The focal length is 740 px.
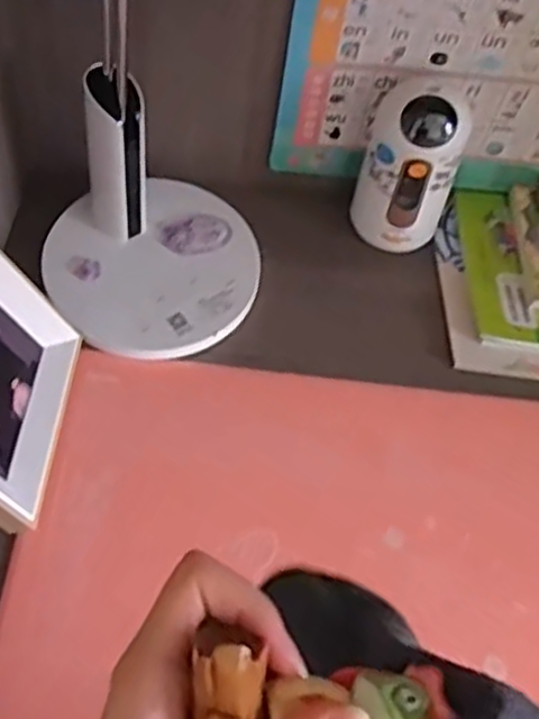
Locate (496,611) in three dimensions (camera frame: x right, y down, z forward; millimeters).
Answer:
(147, 160, 618)

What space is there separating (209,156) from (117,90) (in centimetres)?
19.6

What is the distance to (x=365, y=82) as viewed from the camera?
69.5 centimetres

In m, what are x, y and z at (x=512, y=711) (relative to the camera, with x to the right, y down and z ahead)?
(0.059, 0.086, 0.241)

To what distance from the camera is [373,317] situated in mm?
758

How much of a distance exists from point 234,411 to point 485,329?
23.9 centimetres

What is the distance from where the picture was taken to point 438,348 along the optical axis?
2.413 feet

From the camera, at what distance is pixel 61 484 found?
0.620 meters

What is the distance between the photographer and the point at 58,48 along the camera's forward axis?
67.9cm

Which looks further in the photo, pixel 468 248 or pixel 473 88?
pixel 468 248

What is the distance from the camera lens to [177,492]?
642 mm

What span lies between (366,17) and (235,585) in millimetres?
542

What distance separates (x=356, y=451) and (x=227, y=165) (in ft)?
1.040

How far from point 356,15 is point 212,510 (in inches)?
17.14

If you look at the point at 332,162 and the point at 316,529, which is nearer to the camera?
the point at 316,529

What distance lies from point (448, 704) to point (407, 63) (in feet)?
1.862

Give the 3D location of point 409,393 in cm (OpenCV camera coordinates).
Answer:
(11.4, 2.0, 70.3)

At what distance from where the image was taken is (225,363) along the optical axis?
0.694m

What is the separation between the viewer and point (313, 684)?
246 millimetres

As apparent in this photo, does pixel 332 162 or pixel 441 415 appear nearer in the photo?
pixel 441 415

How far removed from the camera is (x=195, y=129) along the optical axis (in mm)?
750
